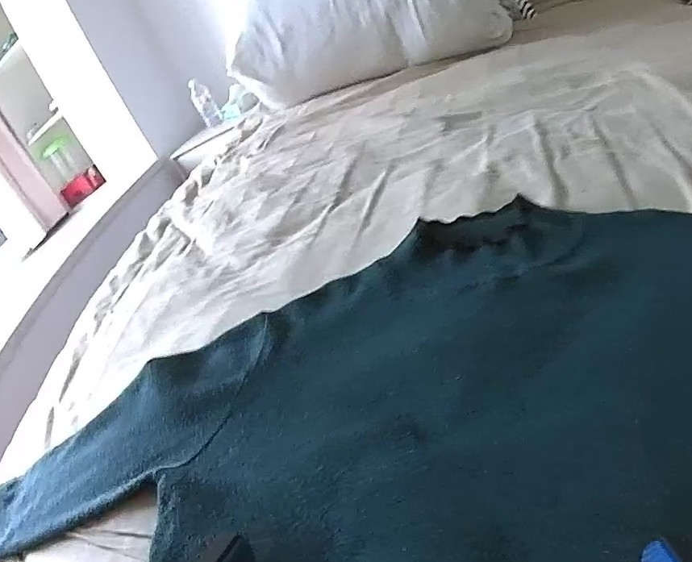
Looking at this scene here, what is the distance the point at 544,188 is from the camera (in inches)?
17.58

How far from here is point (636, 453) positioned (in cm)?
20.4

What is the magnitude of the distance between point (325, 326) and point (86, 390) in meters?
0.350

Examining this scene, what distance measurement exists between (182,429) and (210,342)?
0.121 meters

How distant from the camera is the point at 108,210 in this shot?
1712mm

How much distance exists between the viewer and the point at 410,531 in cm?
23.2

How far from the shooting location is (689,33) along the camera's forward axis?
0.748 m

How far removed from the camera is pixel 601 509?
192mm

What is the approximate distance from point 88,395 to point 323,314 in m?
0.337

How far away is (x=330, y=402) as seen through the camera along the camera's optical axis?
0.334 m

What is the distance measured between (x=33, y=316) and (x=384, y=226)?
1330mm

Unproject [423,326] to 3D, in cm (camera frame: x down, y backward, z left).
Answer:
(3.2, -35.2, -5.6)

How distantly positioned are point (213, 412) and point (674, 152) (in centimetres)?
49.8

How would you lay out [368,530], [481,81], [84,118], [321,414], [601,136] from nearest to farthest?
[368,530] < [321,414] < [601,136] < [481,81] < [84,118]

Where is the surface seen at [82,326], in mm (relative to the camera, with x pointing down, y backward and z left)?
(47, -720, 428)

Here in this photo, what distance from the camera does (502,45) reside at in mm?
1058

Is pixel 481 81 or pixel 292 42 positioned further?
pixel 292 42

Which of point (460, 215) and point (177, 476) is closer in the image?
point (177, 476)

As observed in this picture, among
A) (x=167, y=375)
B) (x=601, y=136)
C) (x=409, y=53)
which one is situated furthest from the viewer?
(x=409, y=53)

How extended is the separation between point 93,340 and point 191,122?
177.0 cm

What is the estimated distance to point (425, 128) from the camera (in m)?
0.720

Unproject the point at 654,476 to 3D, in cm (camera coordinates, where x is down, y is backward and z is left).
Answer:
(9.0, -19.0, -14.7)

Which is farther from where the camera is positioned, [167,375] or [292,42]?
[292,42]
